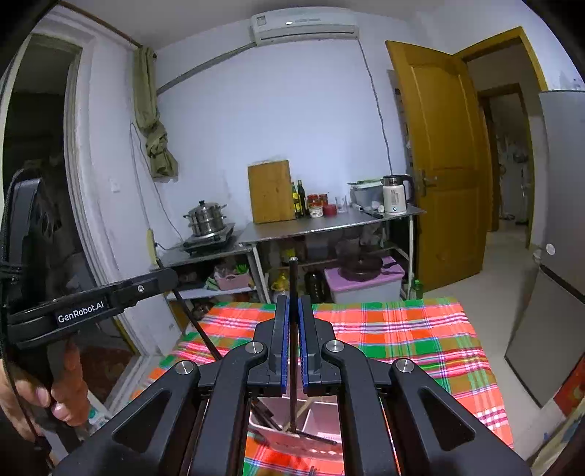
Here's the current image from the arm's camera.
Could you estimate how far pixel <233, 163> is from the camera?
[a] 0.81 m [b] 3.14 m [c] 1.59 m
c
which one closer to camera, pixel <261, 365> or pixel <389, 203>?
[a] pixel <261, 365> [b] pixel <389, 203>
a
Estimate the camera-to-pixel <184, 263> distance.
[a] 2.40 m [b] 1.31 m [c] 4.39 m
b
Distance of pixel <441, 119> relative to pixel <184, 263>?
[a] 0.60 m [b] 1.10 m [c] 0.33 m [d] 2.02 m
d
